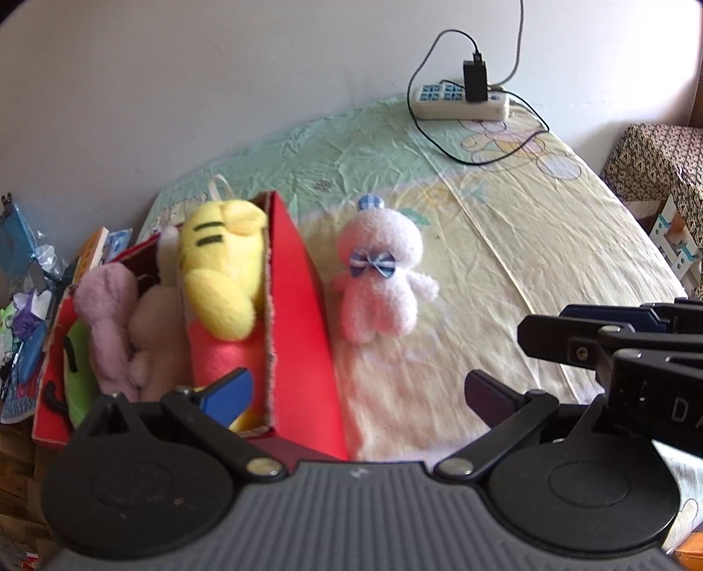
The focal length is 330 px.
Of the spot at 584,324 and the spot at 393,65, which lies nearer to the camera?
=> the spot at 584,324
In the actual world, the spot at 265,112 is how far from the spot at 584,324 in centimetres?
=> ~64.5 centimeters
Depth to the spot at 428,52, please. Answer in centimetres.
=> ~50.1 centimeters
Would you say the spot at 303,209 or the spot at 265,112 is farther from the camera?
=> the spot at 265,112
Which is at less depth: the spot at 627,348 or the spot at 172,112?
=> the spot at 627,348
Estimate the real-world distance between the spot at 428,52 and the spot at 303,209. Answer in centimetres.
=> ~41.6 centimeters
